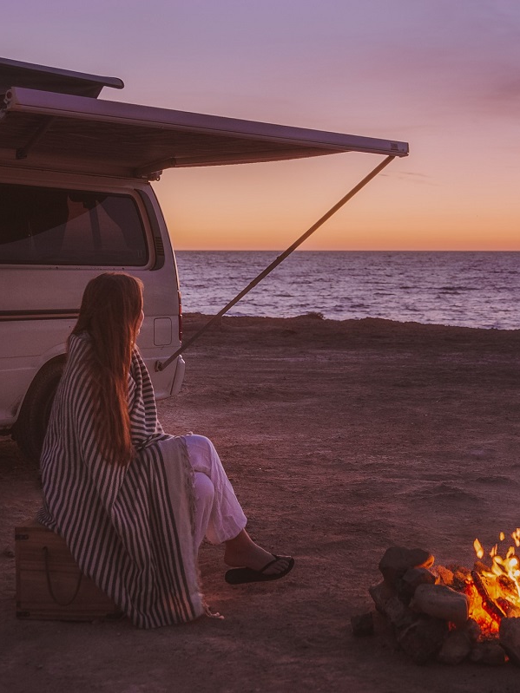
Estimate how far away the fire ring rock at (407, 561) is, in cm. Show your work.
Edges: (384, 579), (429, 552)
True size ≈ 20.5 cm
Size in the image = √((429 − 384)² + (579 − 552)²) = 52 px
Focal length ≈ 1100 px
Depth = focal length × true size / size in the image = 1100 × 20.5 / 52 = 433.7 cm
